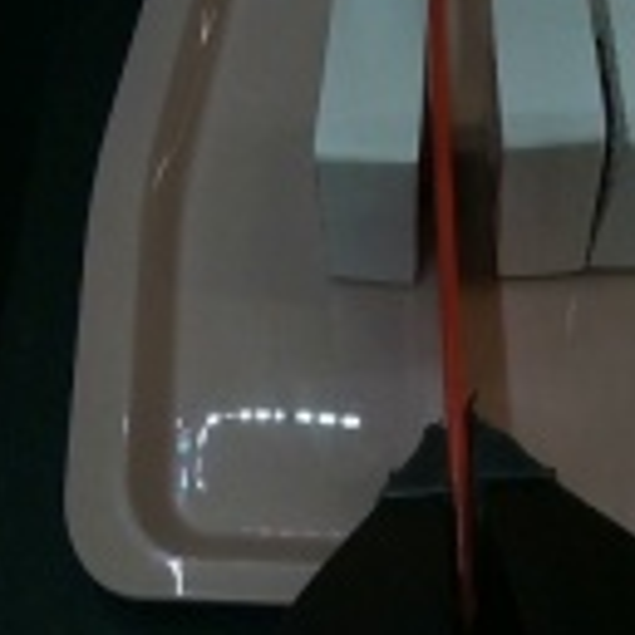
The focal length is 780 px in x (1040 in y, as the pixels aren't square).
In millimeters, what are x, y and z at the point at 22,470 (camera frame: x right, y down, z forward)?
(-60, 24, 170)

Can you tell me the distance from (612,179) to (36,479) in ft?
0.407

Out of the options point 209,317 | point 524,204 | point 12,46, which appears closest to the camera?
point 524,204

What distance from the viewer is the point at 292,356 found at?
17.0 centimetres

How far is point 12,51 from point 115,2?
2.7 centimetres

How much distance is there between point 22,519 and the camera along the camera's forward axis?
0.167m

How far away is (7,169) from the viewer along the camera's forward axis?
19.9cm

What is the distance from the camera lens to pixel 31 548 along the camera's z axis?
16.4cm

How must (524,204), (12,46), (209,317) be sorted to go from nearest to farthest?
1. (524,204)
2. (209,317)
3. (12,46)

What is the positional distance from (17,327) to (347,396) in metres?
0.075

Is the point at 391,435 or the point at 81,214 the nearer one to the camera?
the point at 391,435

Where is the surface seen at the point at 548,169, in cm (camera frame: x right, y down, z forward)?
(4.1, -2.0, 13.5)

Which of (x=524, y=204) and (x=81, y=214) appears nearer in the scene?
(x=524, y=204)

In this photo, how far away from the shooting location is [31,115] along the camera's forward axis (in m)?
0.204

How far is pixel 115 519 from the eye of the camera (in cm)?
15.5

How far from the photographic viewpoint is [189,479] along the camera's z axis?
163 mm

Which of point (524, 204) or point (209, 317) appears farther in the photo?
point (209, 317)

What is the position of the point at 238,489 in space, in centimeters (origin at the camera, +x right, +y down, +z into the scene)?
(-1.5, 2.6, 16.1)

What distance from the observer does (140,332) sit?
0.558 ft

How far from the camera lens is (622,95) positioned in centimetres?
12.9

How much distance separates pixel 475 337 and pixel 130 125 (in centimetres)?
8.7

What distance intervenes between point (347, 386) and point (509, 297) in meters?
0.038

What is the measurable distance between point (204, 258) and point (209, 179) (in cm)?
1.6
